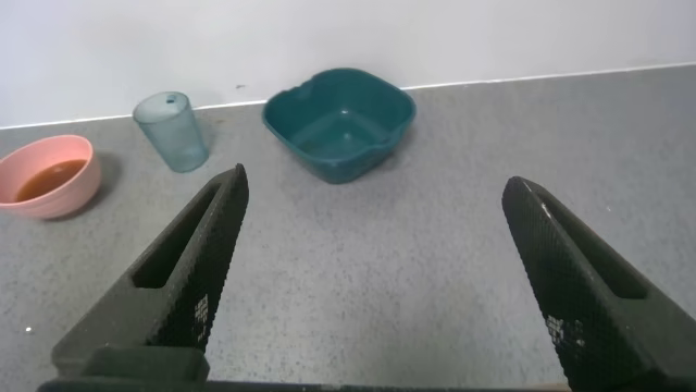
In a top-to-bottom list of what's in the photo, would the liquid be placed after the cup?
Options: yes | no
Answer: yes
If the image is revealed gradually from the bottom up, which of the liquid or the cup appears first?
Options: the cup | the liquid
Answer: the liquid
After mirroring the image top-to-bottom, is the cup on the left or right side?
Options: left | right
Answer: left
